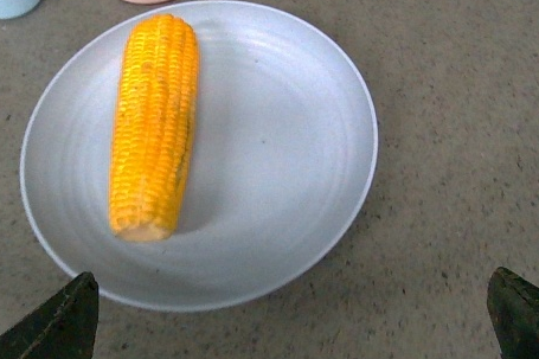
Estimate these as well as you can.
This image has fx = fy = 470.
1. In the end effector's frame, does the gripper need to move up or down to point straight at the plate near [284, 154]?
down
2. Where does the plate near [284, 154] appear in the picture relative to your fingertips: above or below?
above
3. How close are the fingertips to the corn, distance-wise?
~19.3 centimeters
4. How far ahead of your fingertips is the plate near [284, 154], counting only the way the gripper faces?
~19.8 centimeters
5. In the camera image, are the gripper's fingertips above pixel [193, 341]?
yes
